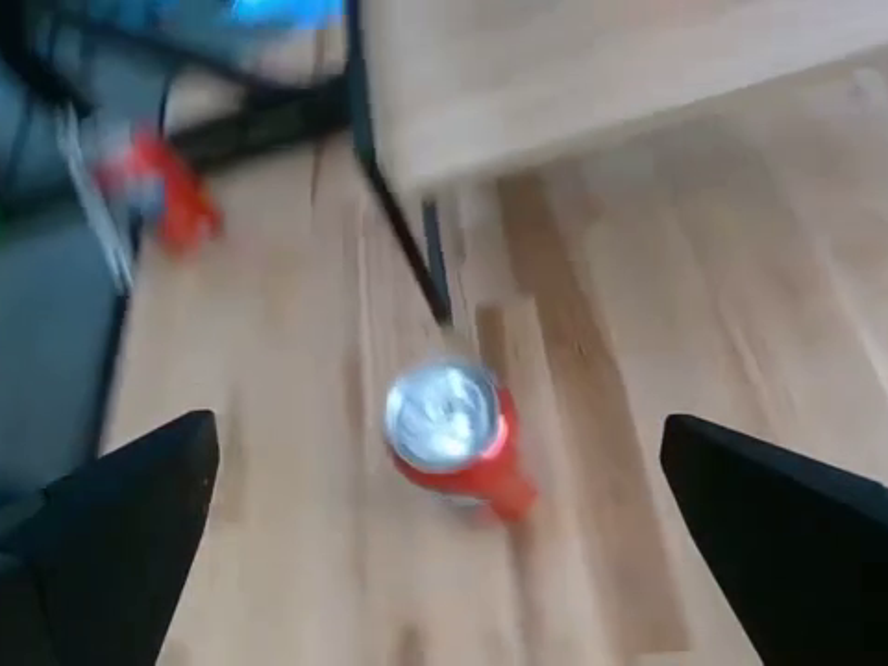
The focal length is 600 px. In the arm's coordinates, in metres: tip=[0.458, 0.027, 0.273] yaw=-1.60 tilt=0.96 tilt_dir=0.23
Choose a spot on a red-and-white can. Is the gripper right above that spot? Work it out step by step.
Red-and-white can: at (450, 419)
Going straight down, the gripper lands at: (586, 615)
Gap right in the picture ≈ -0.037 m
Gap up in the picture ≈ 0.068 m
Picture right, in the arm's axes = (cos(yaw), sin(yaw)) = (cos(-1.60), sin(-1.60)) = (-0.029, -1.000)
Picture up, in the arm's axes = (-sin(yaw), cos(yaw)) = (1.000, -0.029)
Move = gap right × picture right + gap up × picture up = -0.037 × (-0.029, -1.000) + 0.068 × (1.000, -0.029) = (0.069, 0.035) m
New position = tip + move = (0.458, 0.027) + (0.069, 0.035) = (0.527, 0.062) m
Distance to move = √(0.069² + 0.035²) = 0.077 m
Lined up (within 0.02 m)? 0.077 ≥ 0.02, so no
